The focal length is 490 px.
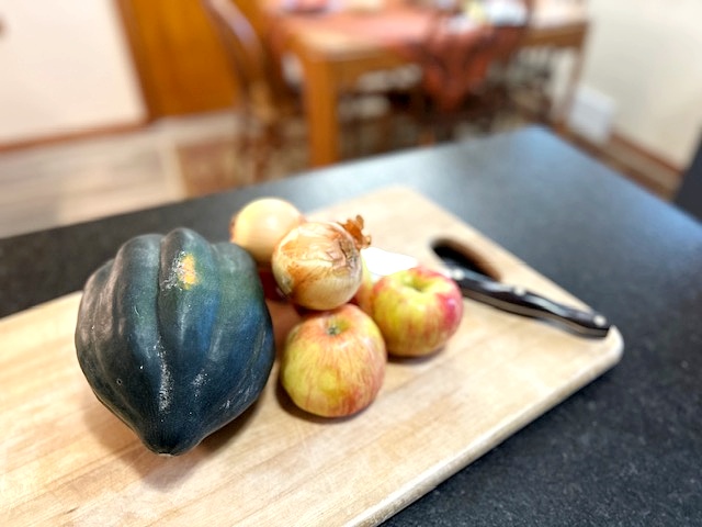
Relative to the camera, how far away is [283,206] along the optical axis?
553 mm

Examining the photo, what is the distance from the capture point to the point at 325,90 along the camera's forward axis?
1.75m

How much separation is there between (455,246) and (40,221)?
2.00m

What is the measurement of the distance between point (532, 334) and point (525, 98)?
266cm

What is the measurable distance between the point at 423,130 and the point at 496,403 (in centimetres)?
174

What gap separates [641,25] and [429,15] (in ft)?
3.38

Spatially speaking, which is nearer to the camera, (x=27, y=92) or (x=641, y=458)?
(x=641, y=458)

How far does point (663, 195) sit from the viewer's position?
217 cm

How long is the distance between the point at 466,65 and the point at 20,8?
6.87 feet

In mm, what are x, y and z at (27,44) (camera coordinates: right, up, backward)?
(-1578, 1069, -2375)

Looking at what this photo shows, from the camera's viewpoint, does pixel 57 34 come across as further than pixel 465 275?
Yes

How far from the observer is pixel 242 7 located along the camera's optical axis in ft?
8.88

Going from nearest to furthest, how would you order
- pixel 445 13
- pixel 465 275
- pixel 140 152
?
pixel 465 275, pixel 445 13, pixel 140 152

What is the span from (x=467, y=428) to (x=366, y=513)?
0.45ft

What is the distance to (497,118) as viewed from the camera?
8.89 feet

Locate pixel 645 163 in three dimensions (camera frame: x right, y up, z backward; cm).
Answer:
(143, 49, -236)

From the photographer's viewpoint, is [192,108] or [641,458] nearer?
[641,458]

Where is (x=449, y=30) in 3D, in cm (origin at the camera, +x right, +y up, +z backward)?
(36, 85, -178)

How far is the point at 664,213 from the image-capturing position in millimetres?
831

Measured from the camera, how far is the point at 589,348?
1.91 feet

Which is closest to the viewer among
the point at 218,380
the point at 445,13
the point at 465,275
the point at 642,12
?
the point at 218,380

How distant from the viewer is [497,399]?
522 millimetres

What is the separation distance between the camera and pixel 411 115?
6.99 feet
